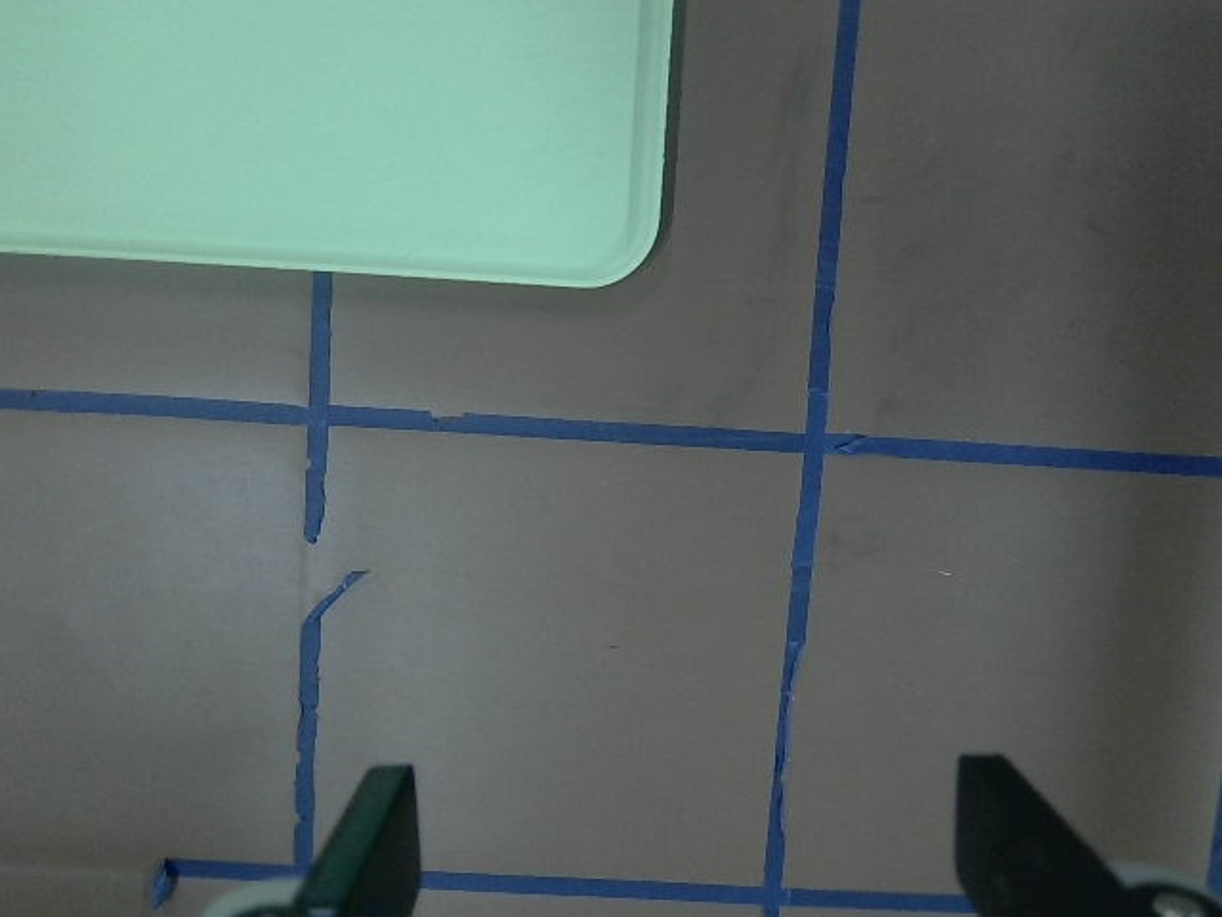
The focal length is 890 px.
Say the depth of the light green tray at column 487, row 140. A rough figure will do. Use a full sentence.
Looking through the camera, the light green tray at column 487, row 140 is about 41 centimetres away.
